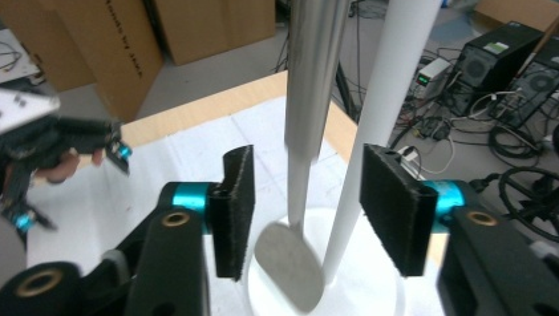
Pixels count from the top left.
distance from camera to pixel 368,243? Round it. Around 41 cm
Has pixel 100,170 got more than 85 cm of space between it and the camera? No
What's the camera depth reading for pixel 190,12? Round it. Around 162 cm
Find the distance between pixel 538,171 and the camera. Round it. Around 109 cm
